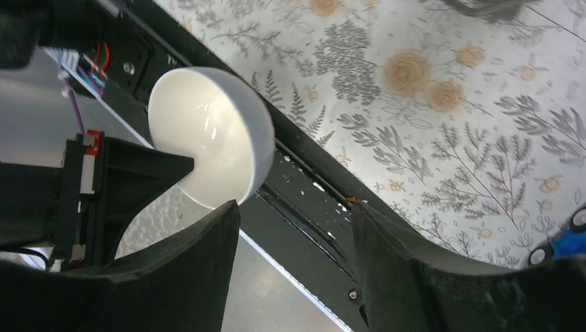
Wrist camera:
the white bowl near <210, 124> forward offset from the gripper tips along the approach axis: 0.134 m
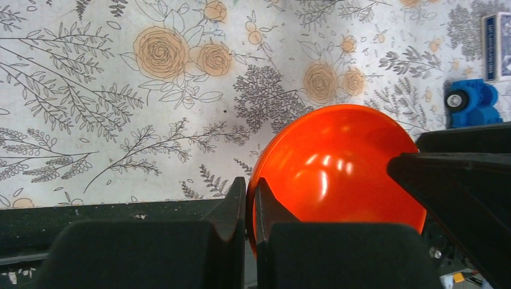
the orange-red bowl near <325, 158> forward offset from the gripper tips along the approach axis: 0.023 m
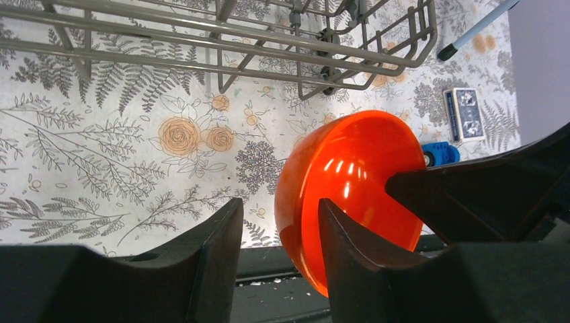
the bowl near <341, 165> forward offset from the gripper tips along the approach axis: 0.048 m
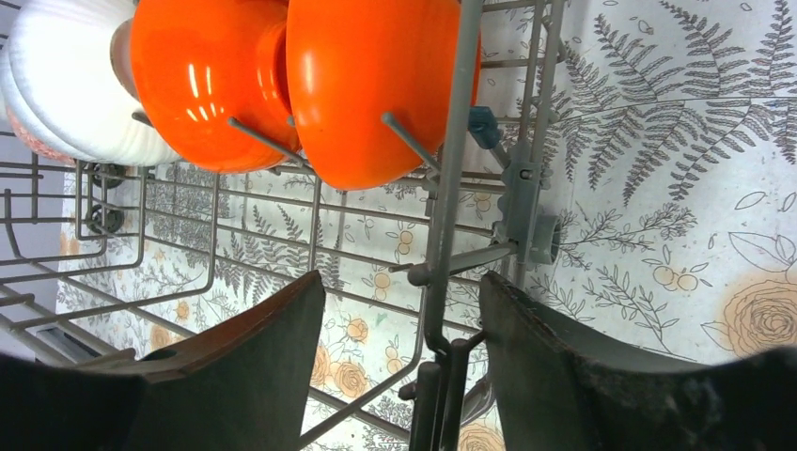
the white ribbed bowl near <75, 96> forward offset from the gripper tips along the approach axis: 0.118 m
